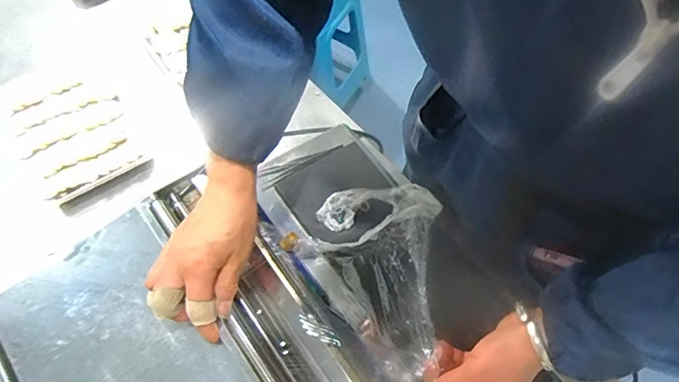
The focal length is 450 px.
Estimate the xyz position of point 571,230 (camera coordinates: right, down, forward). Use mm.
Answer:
(208, 35, 375)

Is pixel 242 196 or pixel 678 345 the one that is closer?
pixel 678 345

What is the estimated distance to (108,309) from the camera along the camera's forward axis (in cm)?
47.6

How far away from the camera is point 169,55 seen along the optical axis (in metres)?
0.739

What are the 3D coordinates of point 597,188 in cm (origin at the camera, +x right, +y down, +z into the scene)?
(19.9, -0.2, 32.3)

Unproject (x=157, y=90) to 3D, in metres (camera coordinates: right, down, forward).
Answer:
(-0.267, -0.147, 0.714)

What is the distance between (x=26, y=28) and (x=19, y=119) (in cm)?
20.3

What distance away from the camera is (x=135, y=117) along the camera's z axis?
2.274 feet

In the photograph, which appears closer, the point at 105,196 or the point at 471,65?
the point at 471,65

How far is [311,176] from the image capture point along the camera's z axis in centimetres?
58.7

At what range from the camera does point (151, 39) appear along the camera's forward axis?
2.482ft

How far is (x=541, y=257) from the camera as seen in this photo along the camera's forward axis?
431mm

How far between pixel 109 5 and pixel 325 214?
58.7cm

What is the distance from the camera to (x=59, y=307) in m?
0.484

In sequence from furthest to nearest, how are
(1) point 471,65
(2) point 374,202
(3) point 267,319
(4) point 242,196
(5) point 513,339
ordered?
(2) point 374,202 → (3) point 267,319 → (4) point 242,196 → (5) point 513,339 → (1) point 471,65

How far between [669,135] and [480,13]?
0.144 metres

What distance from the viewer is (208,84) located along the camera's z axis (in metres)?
0.399

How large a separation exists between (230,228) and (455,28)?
0.257m

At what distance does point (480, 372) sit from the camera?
1.145 feet

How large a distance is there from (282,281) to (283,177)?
15.9 centimetres

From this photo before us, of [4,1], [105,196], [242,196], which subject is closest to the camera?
[242,196]

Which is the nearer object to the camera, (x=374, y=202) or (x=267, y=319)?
(x=267, y=319)

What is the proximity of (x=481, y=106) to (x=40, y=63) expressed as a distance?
0.731 metres
